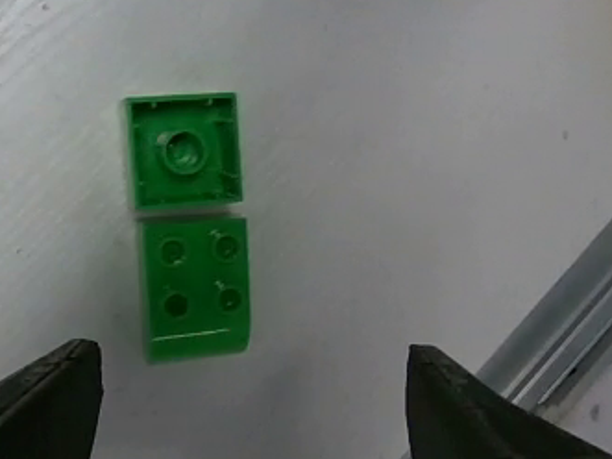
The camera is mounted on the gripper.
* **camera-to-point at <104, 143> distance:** 22.0 centimetres
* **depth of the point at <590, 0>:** 27.3 centimetres
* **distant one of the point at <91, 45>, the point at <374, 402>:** the point at <374, 402>
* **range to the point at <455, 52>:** 25.7 centimetres
